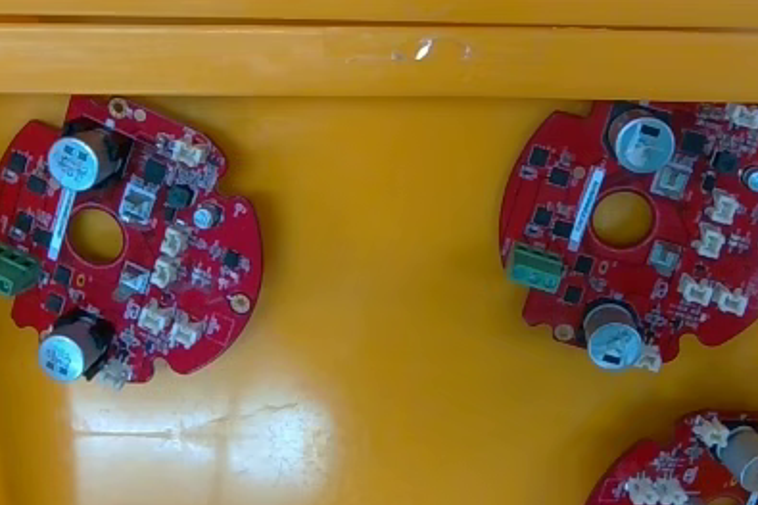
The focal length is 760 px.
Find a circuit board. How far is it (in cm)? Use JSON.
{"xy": [181, 294], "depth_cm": 23.4}
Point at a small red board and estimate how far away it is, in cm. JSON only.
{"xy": [684, 456], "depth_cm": 25.8}
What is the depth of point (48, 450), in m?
0.273
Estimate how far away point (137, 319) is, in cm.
23.9
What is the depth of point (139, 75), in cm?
16.4
